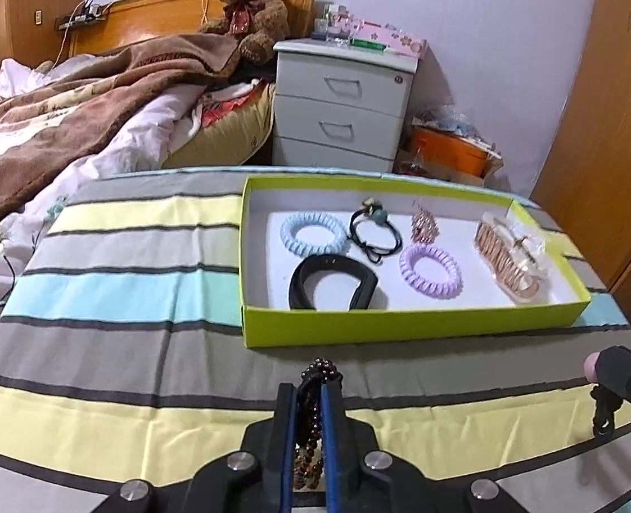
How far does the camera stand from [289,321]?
17.9 cm

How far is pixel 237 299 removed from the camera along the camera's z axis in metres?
0.218

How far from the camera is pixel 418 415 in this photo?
0.169 m

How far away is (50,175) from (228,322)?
480 mm

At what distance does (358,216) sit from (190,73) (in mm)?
724

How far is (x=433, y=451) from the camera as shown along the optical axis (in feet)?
0.504

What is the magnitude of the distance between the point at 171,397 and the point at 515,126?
4.879 feet

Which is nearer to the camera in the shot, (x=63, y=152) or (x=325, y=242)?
(x=325, y=242)

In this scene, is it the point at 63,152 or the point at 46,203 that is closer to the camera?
the point at 46,203

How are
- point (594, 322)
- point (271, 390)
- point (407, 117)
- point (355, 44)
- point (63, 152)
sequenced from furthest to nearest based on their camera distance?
1. point (407, 117)
2. point (355, 44)
3. point (63, 152)
4. point (594, 322)
5. point (271, 390)

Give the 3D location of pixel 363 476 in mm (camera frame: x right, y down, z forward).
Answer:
(12, 50, 68)

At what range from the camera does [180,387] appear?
166 mm

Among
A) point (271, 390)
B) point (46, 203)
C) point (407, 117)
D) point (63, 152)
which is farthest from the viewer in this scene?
point (407, 117)

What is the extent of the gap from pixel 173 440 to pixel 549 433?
0.737 feet

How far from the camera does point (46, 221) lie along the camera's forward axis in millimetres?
375

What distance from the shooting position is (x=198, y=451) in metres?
0.140

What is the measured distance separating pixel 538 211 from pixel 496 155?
822 millimetres

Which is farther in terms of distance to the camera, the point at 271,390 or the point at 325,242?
the point at 325,242

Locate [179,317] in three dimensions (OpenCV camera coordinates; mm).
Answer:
(-85, 37, 202)

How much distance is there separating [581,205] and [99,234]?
114.2 cm

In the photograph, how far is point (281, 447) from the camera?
77 millimetres

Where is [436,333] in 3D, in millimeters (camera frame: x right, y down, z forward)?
(77, 47, 206)

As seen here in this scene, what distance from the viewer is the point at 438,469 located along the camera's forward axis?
146mm
